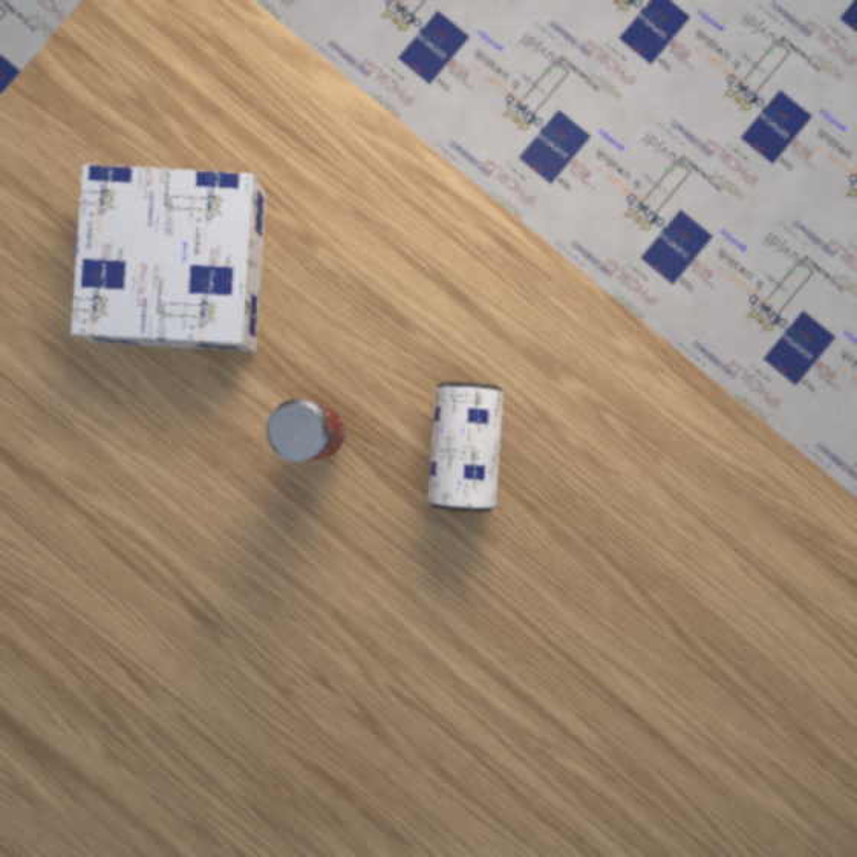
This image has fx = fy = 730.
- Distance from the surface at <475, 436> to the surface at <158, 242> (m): 0.355
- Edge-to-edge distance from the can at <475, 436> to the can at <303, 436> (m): 0.090
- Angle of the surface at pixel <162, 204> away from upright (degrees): 90
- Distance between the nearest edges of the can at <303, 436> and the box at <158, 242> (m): 0.080
